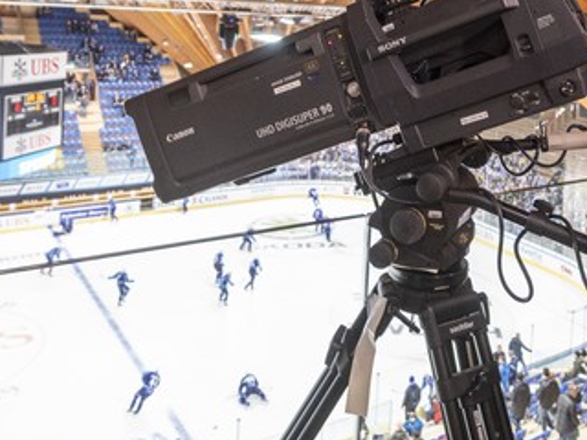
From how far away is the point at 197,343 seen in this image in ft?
29.9

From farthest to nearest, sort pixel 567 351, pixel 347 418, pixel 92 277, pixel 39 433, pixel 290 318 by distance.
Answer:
pixel 290 318
pixel 39 433
pixel 92 277
pixel 567 351
pixel 347 418

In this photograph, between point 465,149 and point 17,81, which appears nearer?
point 465,149

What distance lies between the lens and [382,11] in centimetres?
145

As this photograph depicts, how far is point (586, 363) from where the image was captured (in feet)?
9.02

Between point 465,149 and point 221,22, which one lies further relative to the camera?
point 221,22

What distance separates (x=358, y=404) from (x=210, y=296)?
8.28 m

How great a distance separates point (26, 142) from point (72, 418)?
4.09 metres

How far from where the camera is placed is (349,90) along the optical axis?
1453 mm

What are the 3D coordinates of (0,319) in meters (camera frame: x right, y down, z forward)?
(-4.06, 1.35, 10.32)

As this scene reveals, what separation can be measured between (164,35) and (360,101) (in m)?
20.3

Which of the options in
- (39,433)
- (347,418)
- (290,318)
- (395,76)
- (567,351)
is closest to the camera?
(395,76)

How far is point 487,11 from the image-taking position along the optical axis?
1327 millimetres

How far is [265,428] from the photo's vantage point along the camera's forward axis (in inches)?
97.8

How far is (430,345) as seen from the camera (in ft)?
4.92

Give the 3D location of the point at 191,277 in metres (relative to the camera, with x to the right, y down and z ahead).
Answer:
(-1.34, 0.74, 9.66)

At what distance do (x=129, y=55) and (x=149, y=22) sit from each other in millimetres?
4398

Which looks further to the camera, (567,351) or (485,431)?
(567,351)

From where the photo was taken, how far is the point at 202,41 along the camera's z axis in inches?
682

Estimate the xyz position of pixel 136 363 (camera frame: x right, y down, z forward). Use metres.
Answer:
(-1.85, 1.68, 8.78)

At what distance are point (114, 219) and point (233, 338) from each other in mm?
5889

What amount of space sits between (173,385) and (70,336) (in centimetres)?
189

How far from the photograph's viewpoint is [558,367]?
2.71 m
